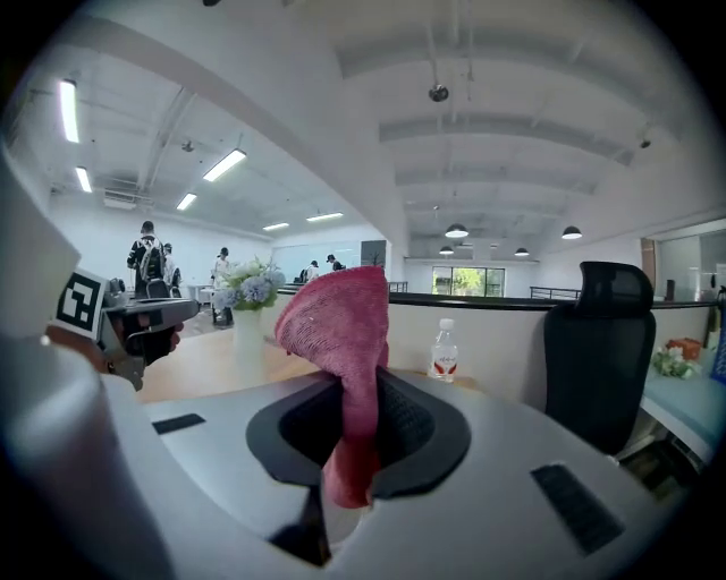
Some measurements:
How far away does the surface at (303, 153) sit from the point where this was shot, in metres? No need to be exact. Number only.
1.22
Tell me the distance between the surface at (303, 153) and the surface at (361, 394). Use metres. No need to be exact. Number only.
1.74
Depth reading at the surface at (270, 177), in metres? No need to be exact. Number only.
3.18
What's the camera's distance to the surface at (361, 394), in metres? No need to be exact. Number only.
0.09
Please tell me the depth of the pink cloth seen at (340, 341) as seen from the camera. Use metres. No need to be exact. Number only.
0.09
Q: distance between the surface at (251, 159) and the pink cloth seen at (340, 341), in metres? No need to be exact. Number only.
4.13
quick check: the surface at (320, 378) or the surface at (420, 320) closer to cam?
surface at (320, 378)
